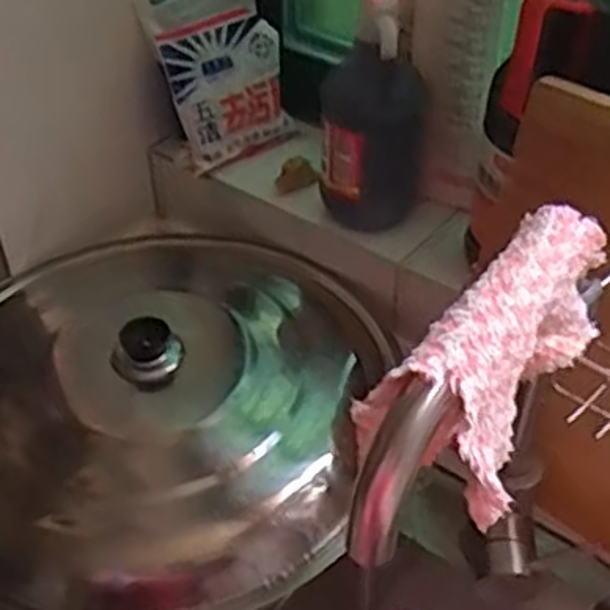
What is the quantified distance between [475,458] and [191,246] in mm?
488

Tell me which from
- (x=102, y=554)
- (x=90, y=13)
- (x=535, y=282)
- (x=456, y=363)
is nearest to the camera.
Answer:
(x=456, y=363)

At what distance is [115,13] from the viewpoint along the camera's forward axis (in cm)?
82.1

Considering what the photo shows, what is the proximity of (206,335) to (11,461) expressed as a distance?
0.211m

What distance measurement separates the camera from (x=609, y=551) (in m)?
0.679

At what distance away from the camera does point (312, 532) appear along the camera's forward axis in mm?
644

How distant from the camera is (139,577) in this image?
0.633 metres

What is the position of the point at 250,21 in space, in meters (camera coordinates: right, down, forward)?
(-0.053, -0.276, 0.878)

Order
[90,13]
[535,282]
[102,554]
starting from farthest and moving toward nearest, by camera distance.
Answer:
1. [90,13]
2. [102,554]
3. [535,282]

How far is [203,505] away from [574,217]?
325 millimetres

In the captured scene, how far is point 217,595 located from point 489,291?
0.303 meters

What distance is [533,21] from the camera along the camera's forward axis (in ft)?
2.019

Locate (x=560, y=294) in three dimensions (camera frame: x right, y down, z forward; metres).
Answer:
(0.133, -0.005, 0.478)

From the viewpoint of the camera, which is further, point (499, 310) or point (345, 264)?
point (345, 264)

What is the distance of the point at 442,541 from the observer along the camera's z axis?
759 millimetres

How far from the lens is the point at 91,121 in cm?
89.2

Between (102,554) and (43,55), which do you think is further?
(43,55)

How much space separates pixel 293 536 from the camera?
0.633 meters

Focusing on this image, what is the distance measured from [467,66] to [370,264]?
0.187m

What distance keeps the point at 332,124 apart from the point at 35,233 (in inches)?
13.82

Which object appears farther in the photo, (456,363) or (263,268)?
(263,268)

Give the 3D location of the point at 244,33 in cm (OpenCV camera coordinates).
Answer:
(-5.9, -26.3, 87.6)

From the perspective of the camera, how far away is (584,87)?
60.0 centimetres
